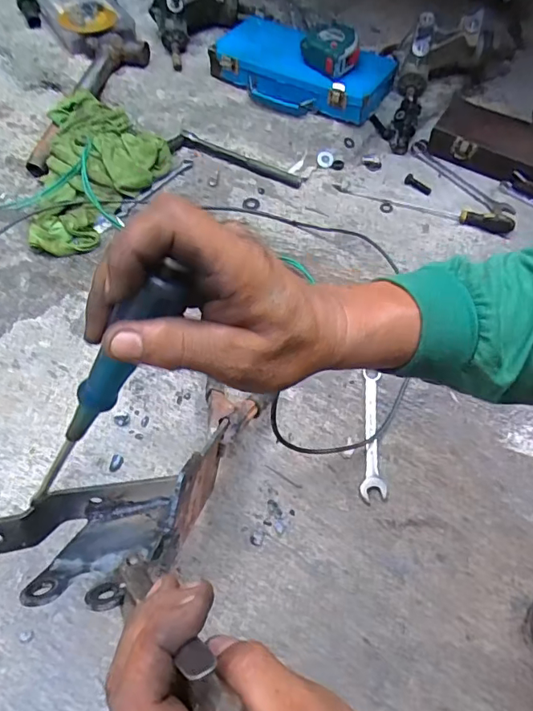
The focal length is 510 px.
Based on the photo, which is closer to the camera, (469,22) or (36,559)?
(36,559)

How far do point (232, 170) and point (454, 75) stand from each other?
48.9 cm

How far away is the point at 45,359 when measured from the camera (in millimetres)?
635

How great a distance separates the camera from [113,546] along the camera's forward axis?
0.40m

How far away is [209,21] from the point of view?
3.577 feet

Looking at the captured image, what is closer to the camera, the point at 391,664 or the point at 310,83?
the point at 391,664

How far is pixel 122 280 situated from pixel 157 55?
101.5 centimetres

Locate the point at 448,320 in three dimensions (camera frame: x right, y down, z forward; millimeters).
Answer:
(106, -21, 298)

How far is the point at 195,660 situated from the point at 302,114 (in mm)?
876

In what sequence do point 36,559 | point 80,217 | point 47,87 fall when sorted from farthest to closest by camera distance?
point 47,87
point 80,217
point 36,559

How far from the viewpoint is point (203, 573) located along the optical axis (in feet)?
1.65

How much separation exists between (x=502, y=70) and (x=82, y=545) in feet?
3.75

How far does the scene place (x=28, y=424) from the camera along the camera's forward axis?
0.59m

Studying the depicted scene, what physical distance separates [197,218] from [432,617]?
447mm

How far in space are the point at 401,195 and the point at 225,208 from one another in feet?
0.92

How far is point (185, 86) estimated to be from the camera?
0.95m

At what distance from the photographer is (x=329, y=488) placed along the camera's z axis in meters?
0.55

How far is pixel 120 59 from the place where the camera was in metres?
0.98

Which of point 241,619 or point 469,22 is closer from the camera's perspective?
point 241,619

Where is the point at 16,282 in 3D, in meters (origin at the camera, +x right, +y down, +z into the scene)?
(-0.354, -0.104, 0.716)

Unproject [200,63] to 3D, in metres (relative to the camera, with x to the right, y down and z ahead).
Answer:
(-0.134, -0.590, 1.003)

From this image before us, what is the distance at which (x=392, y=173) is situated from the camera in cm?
83.2

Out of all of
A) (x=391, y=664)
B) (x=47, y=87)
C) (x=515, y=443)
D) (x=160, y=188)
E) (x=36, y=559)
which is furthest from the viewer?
(x=47, y=87)
